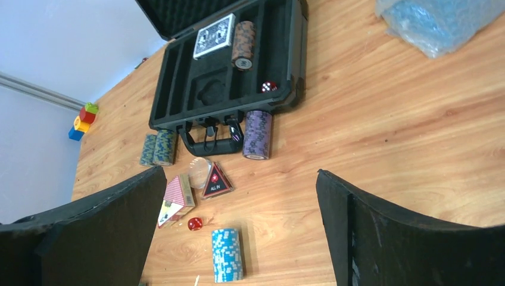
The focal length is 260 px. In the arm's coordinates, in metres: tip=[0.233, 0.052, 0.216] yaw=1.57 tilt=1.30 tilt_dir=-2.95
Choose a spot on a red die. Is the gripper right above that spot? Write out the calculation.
Red die: at (268, 86)
Going straight down, the gripper lands at: (346, 205)
Offset right in the picture ~ -0.074 m
Offset up in the picture ~ 0.170 m
Picture right, in the arm's axes = (cos(yaw), sin(yaw)) = (cos(1.57), sin(1.57)) = (0.001, 1.000)
Picture up, in the arm's axes = (-sin(yaw), cos(yaw)) = (-1.000, 0.001)
Move = offset right * picture right + offset up * picture up = -0.074 * (0.001, 1.000) + 0.170 * (-1.000, 0.001) = (-0.170, -0.074) m
Goal = tip + move = (0.233, 0.052) + (-0.170, -0.074) = (0.063, -0.022) m
Length of the move = sqrt((-0.170)**2 + (-0.074)**2) = 0.185 m
Lined up (within 0.02 m)? 0.185 >= 0.02, so no
